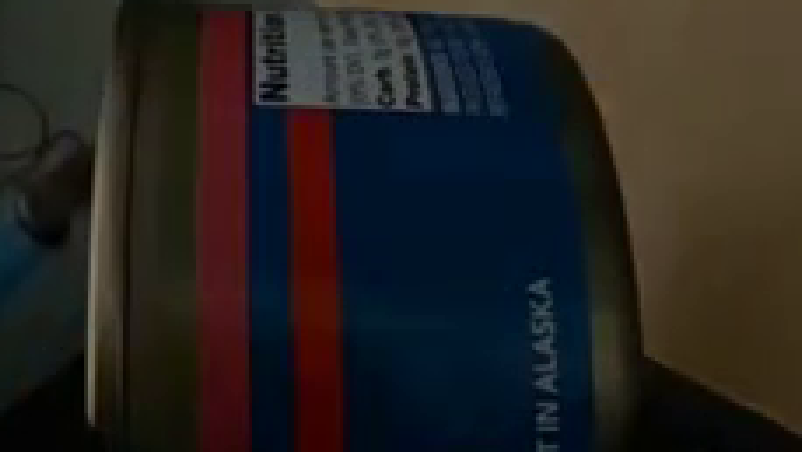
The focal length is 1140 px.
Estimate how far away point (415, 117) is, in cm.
9.8
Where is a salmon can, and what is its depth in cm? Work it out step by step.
Location: (369, 397)
Endpoints: (85, 406), (635, 406)
Apparent span = 635 − 85 = 550 px
Real span ≈ 4.3 cm
Depth = focal length × real span / apparent span = 1140 × 4.3 / 550 = 8.9 cm
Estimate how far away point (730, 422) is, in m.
0.087
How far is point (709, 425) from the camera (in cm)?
8.6
